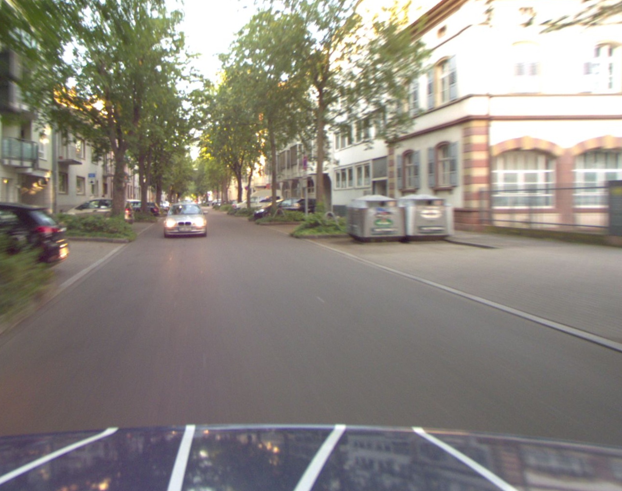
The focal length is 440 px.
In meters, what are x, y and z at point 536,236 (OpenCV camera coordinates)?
(6.73, -0.37, 16.67)

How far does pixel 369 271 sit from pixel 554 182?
12.7m

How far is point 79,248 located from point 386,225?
401 inches

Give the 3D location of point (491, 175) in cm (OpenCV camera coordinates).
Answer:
(644, -276, 1929)

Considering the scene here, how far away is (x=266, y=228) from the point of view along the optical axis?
24.4 m

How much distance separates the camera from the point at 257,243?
16.0m

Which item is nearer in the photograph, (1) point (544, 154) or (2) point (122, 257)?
(2) point (122, 257)

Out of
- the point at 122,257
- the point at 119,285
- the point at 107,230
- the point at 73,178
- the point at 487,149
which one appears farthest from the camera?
the point at 73,178

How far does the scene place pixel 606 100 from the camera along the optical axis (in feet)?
66.6

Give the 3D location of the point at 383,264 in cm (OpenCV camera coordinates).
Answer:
(159, 44, 1204)

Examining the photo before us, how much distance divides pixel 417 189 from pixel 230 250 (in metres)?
12.4

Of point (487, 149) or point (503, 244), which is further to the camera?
point (487, 149)

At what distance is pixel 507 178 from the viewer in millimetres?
20451

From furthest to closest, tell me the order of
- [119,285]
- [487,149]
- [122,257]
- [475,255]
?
[487,149], [475,255], [122,257], [119,285]

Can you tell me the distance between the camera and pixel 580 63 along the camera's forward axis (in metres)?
19.9

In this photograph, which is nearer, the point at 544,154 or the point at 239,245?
the point at 239,245

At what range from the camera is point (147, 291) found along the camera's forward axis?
24.9 feet

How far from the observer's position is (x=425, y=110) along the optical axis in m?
22.3

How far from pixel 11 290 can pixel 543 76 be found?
20.3 m

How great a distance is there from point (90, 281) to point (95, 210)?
1323 centimetres

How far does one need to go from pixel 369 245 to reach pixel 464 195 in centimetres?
588

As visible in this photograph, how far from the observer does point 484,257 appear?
1294 centimetres

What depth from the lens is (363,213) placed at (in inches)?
609
